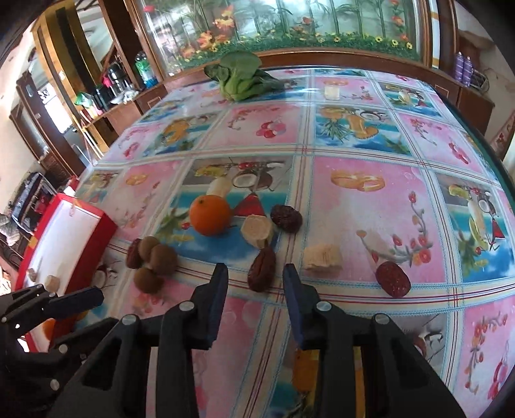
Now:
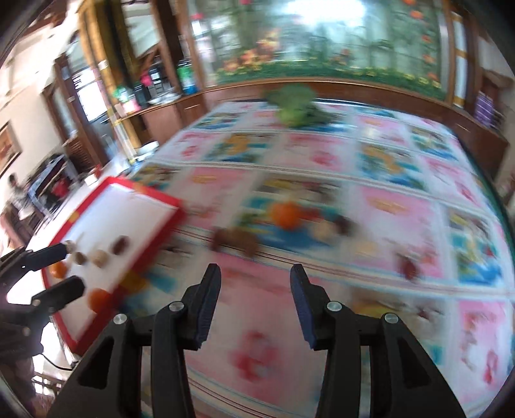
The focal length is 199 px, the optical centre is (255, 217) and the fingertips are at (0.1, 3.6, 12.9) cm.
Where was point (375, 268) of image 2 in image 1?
[337, 280]
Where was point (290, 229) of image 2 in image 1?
[213, 231]
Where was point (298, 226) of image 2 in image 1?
[227, 225]
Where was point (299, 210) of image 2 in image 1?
[230, 202]
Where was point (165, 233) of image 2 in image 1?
[98, 251]
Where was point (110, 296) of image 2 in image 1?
[58, 324]
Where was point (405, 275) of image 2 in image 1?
[385, 287]
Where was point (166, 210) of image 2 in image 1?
[94, 223]
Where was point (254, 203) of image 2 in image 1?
[181, 201]
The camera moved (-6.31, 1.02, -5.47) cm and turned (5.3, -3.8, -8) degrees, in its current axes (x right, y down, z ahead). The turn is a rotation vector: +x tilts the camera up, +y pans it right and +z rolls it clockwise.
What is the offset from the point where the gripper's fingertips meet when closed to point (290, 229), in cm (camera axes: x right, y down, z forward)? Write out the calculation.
In image 1: (213, 231)
Lens distortion: small
Corrected for the turn = (213, 231) rotated by (-5.3, 3.8, 8) degrees = (223, 244)
Shift in x = 223 - 290 = -67 px
Pixels from centre = 223 - 255 = -32 px
Depth = (focal length * move right - pixels from centre * move ahead) / shift = (199 * (-6.31) - (-32) * (-5.47)) / (-67) = (-1255.69 - 175.04) / (-67) = -1430.73 / (-67) = 21.4 cm
Right of the camera = (x - centre x) * depth / focal length = (290 - 255) * 21.4 / 199 = 3.8 cm
Down from the camera = (y - centre y) * depth / focal length = (229 - 217) * 21.4 / 199 = 1.3 cm
From the fingertips = (right, down, depth) - fingertips = (3.8, 1.3, 21.4) - (0.1, 3.6, 12.9) = (3.7, -2.3, 8.5) cm
Between the fingers? no
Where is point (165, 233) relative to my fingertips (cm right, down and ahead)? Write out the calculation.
In image 1: (98, 251)
Lens distortion: too large to triangulate
Estimated depth: about 23.5 cm
Right of the camera: about -11.5 cm
Down from the camera: about 2.1 cm
From the fingertips = (right, down, depth) - fingertips = (-11.5, 2.1, 23.5) - (0.1, 3.6, 12.9) = (-11.6, -1.5, 10.6) cm
Between the fingers? no
